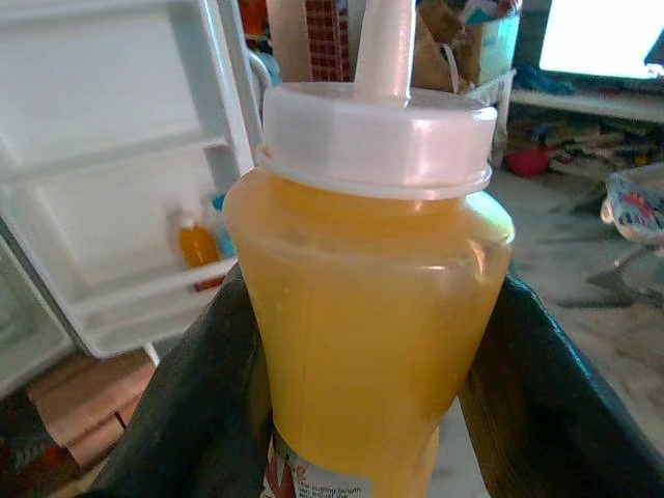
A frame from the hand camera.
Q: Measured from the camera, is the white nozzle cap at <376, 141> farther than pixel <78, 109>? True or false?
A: False.
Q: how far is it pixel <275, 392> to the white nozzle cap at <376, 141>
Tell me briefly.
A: They're about 4.3 cm apart.
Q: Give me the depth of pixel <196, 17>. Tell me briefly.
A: Somewhere near 57.1 cm.
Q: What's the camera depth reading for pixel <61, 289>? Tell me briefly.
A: Estimated at 66.0 cm.
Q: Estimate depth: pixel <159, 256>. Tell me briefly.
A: It's about 75.4 cm away.
